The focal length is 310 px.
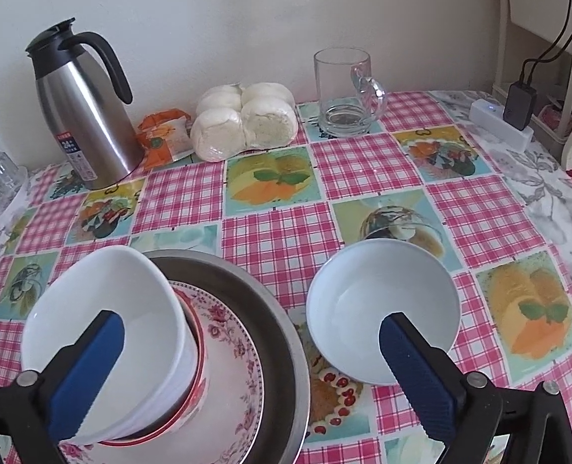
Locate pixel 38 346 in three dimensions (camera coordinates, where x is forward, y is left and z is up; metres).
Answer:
(0.131, 0.146, -0.072)

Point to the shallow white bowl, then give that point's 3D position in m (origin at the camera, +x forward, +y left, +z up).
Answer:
(382, 308), at (0.234, -0.078, -0.061)

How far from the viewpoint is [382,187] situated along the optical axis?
352 millimetres

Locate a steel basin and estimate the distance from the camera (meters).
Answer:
(284,351), 0.188 meters

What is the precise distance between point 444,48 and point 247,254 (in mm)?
553

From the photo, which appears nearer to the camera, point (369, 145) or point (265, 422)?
point (265, 422)

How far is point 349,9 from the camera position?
424mm

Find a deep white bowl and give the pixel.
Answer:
(136, 316)

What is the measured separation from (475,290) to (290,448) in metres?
0.215

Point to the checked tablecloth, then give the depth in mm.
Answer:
[274, 241], 321 mm

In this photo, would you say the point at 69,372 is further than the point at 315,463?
No

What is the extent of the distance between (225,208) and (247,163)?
0.086 metres

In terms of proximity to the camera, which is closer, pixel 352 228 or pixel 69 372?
pixel 69 372

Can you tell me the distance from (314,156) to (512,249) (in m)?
0.278

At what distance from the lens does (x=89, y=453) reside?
0.498 feet

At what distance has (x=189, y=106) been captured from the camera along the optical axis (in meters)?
0.527

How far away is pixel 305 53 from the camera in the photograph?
1.581 feet

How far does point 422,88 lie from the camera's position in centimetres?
53.9

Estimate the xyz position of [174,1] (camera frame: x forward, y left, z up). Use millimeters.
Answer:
(378, 171, 383)

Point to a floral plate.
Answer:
(224, 431)

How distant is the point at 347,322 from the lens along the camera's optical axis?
229mm

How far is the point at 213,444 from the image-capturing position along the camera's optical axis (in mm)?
168
